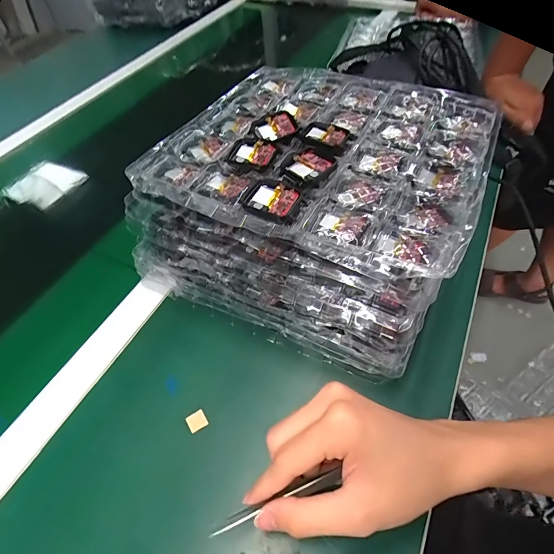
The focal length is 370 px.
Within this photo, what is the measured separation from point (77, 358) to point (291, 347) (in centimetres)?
23.9

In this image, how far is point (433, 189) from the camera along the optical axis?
1.020ft

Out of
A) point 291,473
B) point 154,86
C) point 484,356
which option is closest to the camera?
point 291,473

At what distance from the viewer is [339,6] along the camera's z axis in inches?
41.83

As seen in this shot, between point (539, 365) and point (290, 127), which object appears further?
point (539, 365)

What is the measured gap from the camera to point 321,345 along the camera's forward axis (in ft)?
1.061

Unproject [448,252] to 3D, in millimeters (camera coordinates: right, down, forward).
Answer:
(127, -18, 272)

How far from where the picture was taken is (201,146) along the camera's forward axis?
15.06 inches

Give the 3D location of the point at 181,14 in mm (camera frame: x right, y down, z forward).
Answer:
(-263, -719, 1008)

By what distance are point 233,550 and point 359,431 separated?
13.3 cm

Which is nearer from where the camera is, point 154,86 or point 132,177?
point 132,177

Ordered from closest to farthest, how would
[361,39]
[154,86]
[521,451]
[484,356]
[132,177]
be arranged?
[521,451]
[132,177]
[361,39]
[154,86]
[484,356]

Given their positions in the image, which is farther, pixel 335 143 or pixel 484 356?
pixel 484 356

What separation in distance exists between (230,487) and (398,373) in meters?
0.164

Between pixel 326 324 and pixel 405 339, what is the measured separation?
6.5 cm

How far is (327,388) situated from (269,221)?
133 mm

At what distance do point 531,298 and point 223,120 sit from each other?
3.575 feet

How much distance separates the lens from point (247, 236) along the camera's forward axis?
0.325 m

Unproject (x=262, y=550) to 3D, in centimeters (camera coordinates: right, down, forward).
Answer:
(-1.0, 19.3, 26.0)

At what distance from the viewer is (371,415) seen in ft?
0.783

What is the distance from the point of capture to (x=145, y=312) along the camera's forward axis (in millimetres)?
405

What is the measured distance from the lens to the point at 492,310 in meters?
1.085

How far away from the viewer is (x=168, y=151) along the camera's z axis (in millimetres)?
354
